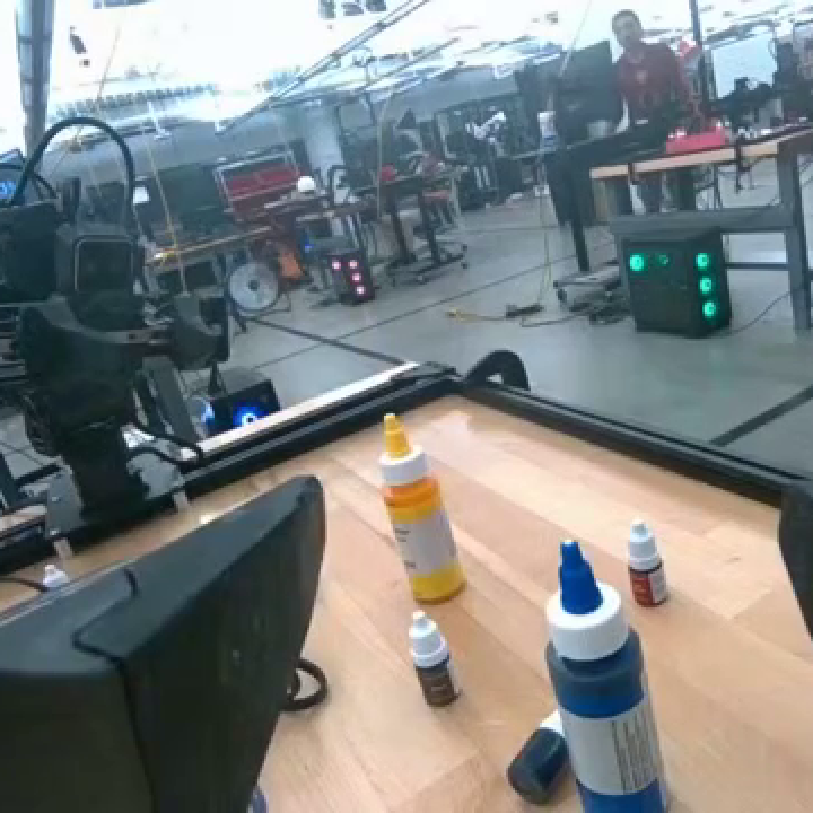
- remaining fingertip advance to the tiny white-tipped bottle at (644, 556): 0.239 m
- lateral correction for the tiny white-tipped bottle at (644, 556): right
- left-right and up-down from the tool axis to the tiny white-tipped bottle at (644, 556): 0.074 m to the right, 0.155 m down
